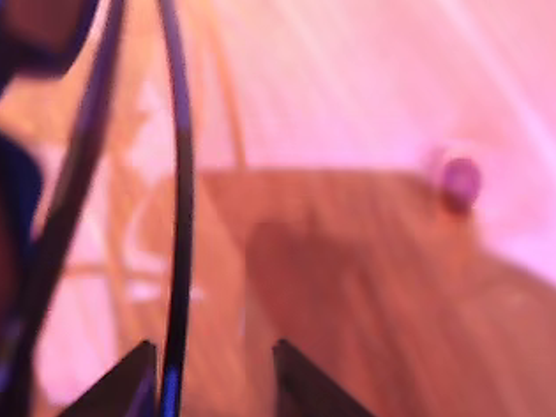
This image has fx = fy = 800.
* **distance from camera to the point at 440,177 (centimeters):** 23.4
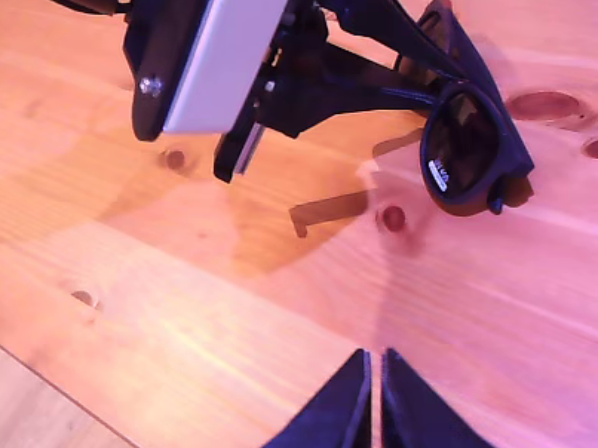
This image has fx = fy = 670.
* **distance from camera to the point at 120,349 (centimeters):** 35.3
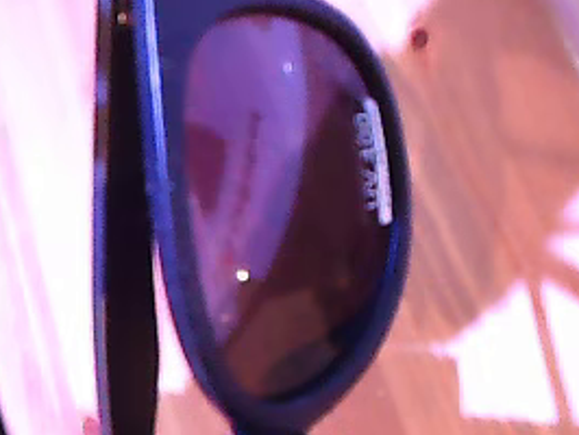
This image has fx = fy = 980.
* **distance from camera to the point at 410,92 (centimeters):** 28.3
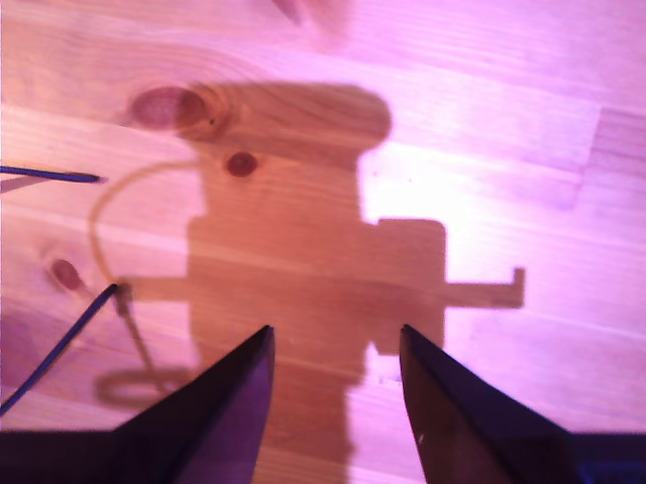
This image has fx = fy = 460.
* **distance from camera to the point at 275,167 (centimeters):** 20.9
